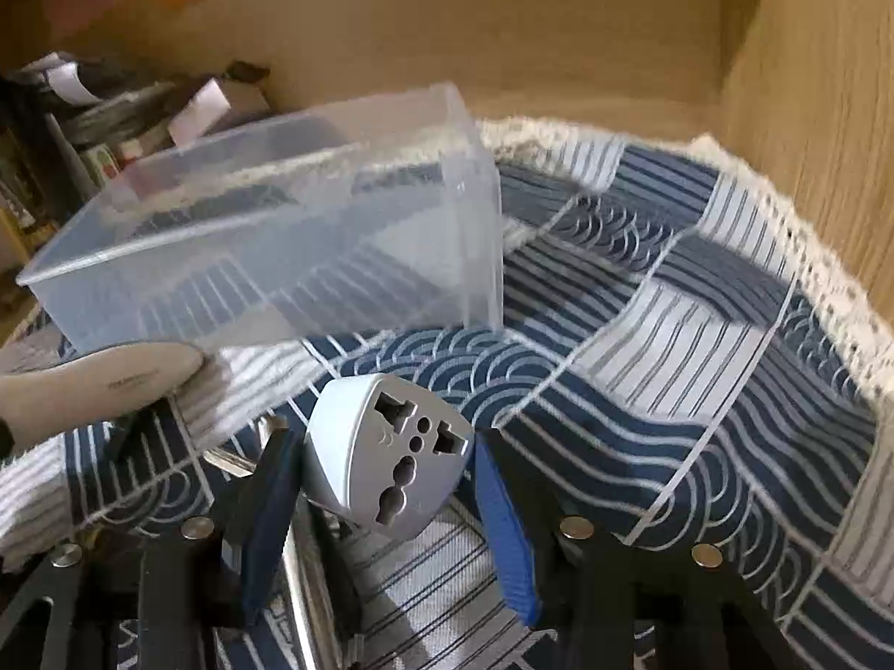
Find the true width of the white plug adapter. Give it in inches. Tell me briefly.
The white plug adapter measures 1.7 inches across.
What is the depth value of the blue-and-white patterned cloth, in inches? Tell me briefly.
Seen from the camera, the blue-and-white patterned cloth lies at a depth of 6.3 inches.
